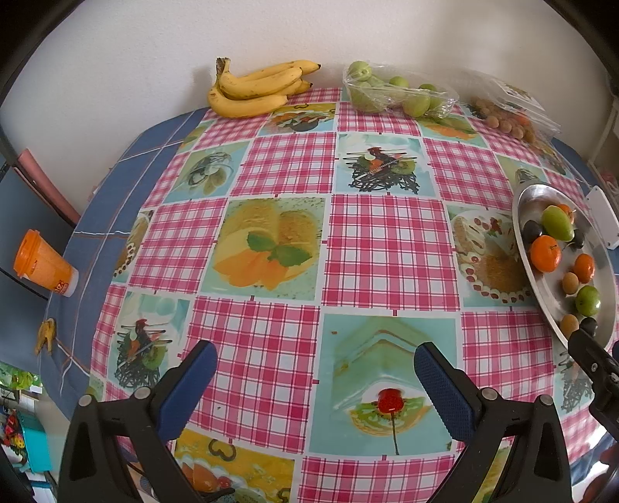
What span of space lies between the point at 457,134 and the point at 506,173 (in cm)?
10.0

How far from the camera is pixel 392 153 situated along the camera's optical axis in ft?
0.878

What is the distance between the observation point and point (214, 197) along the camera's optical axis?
0.885 feet

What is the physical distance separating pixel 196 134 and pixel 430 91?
1.397ft

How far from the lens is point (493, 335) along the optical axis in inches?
6.36

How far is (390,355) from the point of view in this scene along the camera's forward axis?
17.1 centimetres

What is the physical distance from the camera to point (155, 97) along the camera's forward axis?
391mm

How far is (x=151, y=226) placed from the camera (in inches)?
10.67

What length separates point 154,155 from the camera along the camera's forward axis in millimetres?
371

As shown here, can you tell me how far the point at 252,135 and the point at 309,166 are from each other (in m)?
0.133

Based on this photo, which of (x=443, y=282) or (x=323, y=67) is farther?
(x=323, y=67)

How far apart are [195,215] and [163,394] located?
247 millimetres

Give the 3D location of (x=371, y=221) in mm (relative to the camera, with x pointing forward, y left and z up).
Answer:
(226, -57, 49)

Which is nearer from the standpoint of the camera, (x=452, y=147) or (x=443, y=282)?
(x=443, y=282)

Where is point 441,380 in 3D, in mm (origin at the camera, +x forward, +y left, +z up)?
(73, -48, -40)

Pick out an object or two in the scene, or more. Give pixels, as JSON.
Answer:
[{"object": "plate", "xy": [542, 293]}, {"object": "orange cup", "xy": [44, 265]}]

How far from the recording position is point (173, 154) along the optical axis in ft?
1.149

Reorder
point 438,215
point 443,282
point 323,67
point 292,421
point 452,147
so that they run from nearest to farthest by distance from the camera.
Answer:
1. point 292,421
2. point 443,282
3. point 438,215
4. point 452,147
5. point 323,67
